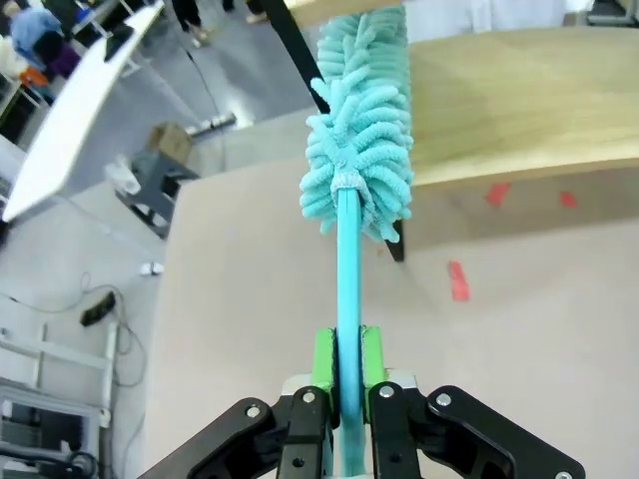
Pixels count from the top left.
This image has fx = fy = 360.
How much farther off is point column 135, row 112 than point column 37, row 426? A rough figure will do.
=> 163 cm
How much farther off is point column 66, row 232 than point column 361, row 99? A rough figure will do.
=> 233 cm
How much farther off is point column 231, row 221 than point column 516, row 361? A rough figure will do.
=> 23 cm
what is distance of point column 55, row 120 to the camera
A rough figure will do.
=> 128 cm
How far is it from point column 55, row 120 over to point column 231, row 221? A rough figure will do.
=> 142 cm
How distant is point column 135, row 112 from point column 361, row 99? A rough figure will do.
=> 333 cm
